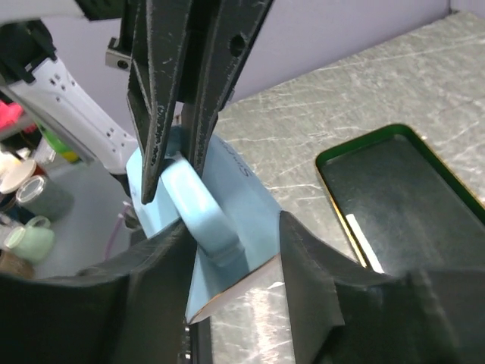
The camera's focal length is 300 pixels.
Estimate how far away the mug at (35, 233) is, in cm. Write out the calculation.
True span ≈ 10.5 cm
Opposite edges: (20, 257), (46, 217)
Span in pixels = √((46 - 20)² + (257 - 217)²) = 48 px
Depth = focal length × true span / span in pixels = 300 × 10.5 / 48 = 65.6 cm
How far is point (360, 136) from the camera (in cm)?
54.7
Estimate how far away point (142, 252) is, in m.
0.091
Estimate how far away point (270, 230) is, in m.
0.152
